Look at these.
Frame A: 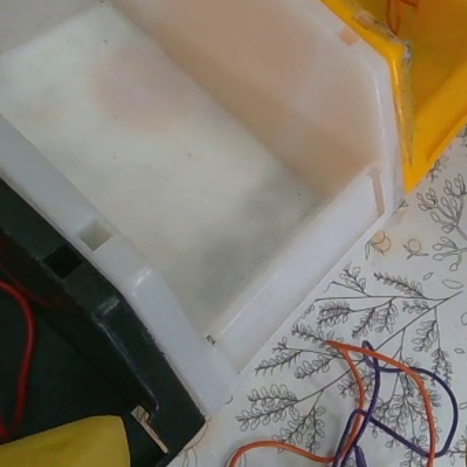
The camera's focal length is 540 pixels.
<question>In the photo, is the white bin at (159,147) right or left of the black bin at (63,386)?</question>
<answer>Right.</answer>
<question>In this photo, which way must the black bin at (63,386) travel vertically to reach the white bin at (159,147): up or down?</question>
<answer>Up.</answer>
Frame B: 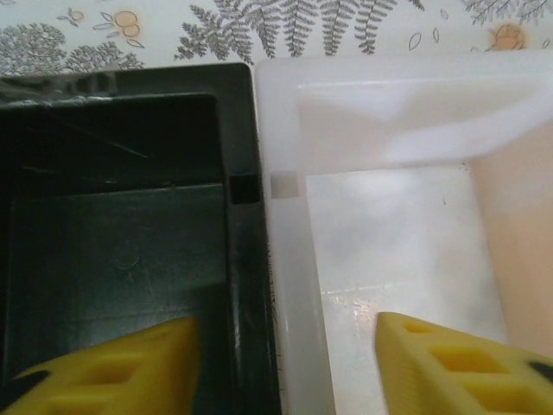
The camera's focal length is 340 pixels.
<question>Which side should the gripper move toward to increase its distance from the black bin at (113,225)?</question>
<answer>Right.</answer>
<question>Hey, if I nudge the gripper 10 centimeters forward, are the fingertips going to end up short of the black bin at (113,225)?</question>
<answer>No.</answer>
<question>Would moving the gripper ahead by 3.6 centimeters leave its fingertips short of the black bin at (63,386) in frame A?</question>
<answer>Yes.</answer>
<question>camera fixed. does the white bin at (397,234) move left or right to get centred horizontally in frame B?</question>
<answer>Left.</answer>
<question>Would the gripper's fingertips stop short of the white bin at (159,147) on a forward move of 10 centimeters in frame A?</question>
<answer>Yes.</answer>
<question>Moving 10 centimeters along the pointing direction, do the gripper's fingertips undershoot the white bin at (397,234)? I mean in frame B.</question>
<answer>No.</answer>
